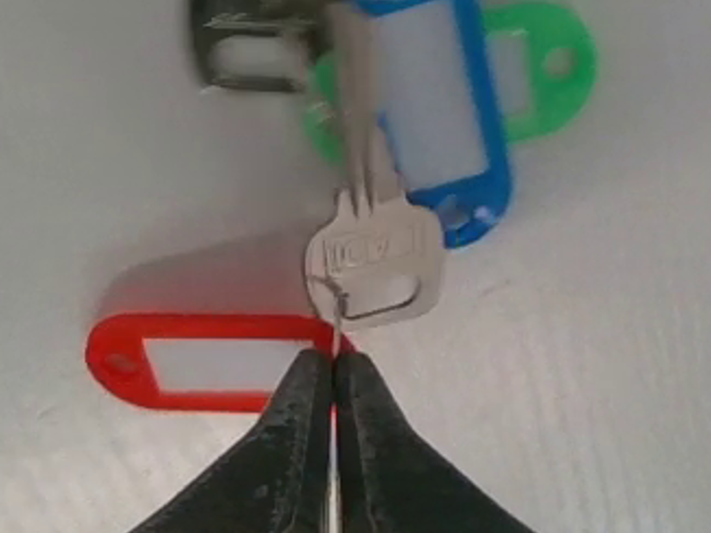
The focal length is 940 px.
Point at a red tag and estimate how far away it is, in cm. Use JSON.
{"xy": [199, 359], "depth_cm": 16.7}
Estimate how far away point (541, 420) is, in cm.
18.1
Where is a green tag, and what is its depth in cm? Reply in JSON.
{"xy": [548, 68], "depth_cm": 15.6}
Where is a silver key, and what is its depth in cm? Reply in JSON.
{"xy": [378, 258], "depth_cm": 15.8}
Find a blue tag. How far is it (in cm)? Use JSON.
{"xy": [424, 95], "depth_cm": 15.3}
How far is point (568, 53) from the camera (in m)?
0.156
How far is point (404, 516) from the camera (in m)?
0.082
